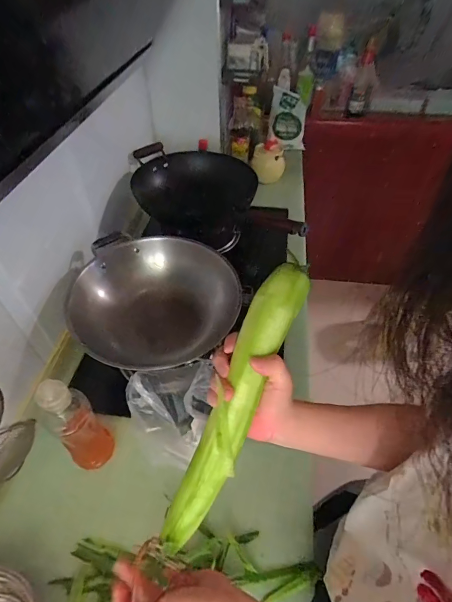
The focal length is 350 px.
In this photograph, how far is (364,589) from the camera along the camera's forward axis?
0.343 meters

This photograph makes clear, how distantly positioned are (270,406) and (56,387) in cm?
30.7

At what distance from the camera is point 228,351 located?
371 millimetres

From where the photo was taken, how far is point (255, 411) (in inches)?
13.88

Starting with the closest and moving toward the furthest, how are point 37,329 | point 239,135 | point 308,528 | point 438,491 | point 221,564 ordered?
point 438,491 < point 221,564 < point 308,528 < point 37,329 < point 239,135

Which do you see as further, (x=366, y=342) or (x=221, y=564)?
(x=366, y=342)

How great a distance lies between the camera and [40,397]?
1.536 ft

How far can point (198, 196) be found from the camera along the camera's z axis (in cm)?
112.0

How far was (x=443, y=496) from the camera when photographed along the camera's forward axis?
0.282 meters

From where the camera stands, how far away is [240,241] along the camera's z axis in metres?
1.091

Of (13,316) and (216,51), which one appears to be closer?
(13,316)

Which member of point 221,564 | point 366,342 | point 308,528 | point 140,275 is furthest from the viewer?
point 366,342

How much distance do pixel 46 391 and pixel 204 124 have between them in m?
0.990

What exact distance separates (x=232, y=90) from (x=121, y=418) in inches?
44.16

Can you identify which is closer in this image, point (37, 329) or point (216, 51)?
point (37, 329)

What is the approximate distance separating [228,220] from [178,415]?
2.171 ft

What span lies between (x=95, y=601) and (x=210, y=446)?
0.367 meters

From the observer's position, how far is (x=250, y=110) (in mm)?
1445

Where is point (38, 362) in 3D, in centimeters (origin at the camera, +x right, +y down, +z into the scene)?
(-37.8, 12.5, 70.3)

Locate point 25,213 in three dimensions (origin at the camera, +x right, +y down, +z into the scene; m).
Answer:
(-0.464, -0.204, 0.811)

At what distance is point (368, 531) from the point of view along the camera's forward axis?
37.7cm

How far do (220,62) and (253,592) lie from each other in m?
1.135

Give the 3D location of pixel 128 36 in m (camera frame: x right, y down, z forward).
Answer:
(-0.243, -0.660, 0.873)
